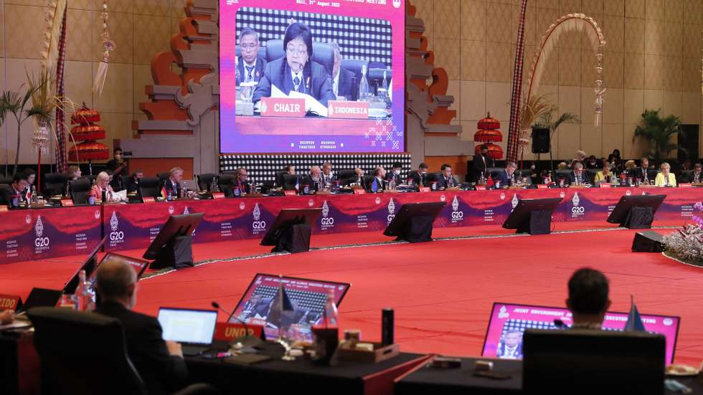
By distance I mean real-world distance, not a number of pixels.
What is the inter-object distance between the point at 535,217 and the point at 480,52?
8234 millimetres

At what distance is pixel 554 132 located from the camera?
21.8 metres

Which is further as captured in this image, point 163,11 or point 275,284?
point 163,11

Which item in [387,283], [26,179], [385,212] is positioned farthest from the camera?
[385,212]

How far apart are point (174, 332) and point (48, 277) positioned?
5.19 meters

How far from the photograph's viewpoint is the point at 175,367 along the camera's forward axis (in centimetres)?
350

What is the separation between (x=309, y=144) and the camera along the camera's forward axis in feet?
55.0

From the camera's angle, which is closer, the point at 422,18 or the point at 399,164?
the point at 399,164

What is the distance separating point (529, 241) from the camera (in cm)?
1259

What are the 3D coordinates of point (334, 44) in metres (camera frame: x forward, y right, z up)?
(16.84, -0.33, 2.98)

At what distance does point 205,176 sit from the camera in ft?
42.6

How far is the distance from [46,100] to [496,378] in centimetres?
1133

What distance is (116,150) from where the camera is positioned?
47.9 ft

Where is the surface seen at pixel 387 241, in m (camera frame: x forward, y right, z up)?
(12.54, 0.51, -0.63)

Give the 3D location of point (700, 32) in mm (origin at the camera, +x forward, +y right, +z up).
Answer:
(24891, 10013, 4734)

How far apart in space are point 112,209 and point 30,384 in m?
6.93

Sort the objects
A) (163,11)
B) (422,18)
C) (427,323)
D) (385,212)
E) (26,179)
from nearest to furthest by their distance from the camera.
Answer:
(427,323), (26,179), (385,212), (163,11), (422,18)

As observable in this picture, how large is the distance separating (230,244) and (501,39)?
1166cm

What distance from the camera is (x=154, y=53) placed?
54.3ft

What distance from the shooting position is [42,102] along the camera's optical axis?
13070 millimetres

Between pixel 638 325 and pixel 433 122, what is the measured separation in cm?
1531

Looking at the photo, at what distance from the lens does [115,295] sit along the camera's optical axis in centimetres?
339

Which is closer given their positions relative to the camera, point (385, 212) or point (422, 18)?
point (385, 212)
